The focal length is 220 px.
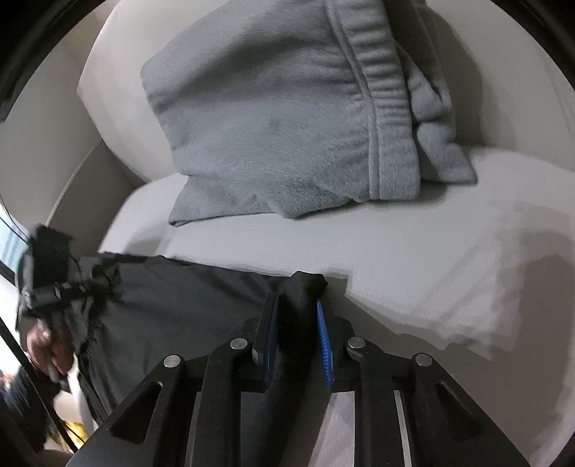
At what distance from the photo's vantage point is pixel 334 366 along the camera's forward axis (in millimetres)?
67

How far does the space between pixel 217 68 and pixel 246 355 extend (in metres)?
0.197

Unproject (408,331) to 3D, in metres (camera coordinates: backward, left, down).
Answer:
(-0.102, -0.064, 0.047)

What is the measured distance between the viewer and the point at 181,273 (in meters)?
0.173

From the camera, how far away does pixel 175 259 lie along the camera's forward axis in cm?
21.1

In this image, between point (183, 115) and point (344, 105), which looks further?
point (183, 115)

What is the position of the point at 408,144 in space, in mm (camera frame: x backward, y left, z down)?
(-114, -73, -63)

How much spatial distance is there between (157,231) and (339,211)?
0.247 meters

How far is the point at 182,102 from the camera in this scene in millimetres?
168

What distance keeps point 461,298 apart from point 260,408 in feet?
0.409

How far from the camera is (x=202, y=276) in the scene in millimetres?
163

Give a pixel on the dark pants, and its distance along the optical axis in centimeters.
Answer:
(172, 298), 16.0 centimeters

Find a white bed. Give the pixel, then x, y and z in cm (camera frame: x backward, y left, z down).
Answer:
(413, 244), at (-12.5, -7.7, 0.0)

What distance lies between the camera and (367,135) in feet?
0.402

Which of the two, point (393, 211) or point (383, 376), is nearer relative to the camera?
point (383, 376)

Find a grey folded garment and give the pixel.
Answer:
(287, 119)

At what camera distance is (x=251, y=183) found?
0.173 meters

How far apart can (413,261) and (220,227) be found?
0.556ft

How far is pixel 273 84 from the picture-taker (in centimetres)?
13.3
